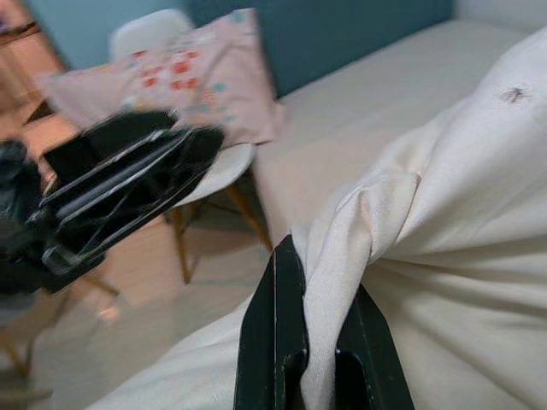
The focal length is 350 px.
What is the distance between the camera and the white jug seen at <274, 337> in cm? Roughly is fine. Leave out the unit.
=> No white jug in view.
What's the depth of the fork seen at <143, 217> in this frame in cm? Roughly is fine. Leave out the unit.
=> No fork in view.
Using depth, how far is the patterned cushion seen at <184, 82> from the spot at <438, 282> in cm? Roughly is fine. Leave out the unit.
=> 94
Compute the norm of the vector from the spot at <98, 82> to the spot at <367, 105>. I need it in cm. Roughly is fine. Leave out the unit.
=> 73
